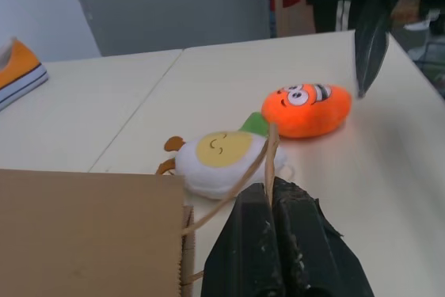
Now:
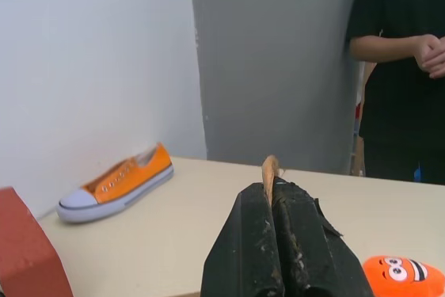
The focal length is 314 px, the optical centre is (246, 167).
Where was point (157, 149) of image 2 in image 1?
[13, 47]
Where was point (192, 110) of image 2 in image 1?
[66, 7]
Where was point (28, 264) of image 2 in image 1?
out of view
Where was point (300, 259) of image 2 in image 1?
on the gripper
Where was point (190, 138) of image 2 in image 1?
[74, 44]
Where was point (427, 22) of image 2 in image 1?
out of view
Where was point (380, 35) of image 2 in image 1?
out of view
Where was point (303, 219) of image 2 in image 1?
on the gripper
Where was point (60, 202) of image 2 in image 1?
out of view
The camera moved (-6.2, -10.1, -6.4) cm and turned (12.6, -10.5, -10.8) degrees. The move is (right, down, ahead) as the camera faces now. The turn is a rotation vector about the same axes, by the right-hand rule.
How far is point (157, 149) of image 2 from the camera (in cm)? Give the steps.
Match in image 1: (13, 47)
Lens distortion: too large to triangulate
Estimated depth ≈ 69.6 cm
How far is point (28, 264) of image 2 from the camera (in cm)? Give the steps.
Match in image 1: out of view, so can't triangulate
Estimated depth ≈ 28.5 cm
